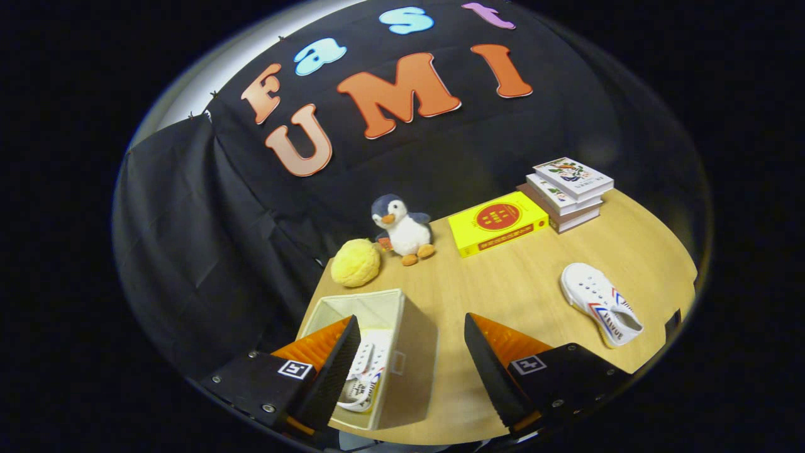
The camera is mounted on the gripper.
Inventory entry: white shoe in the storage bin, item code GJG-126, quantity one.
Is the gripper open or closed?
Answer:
The gripper is open.
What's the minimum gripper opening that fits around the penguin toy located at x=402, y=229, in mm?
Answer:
129
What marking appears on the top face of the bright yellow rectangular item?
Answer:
A red oval with lettering
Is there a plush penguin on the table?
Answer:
Yes, a plush penguin is on the table.
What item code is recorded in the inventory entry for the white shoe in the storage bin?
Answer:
The recorded item code is GJG-126.
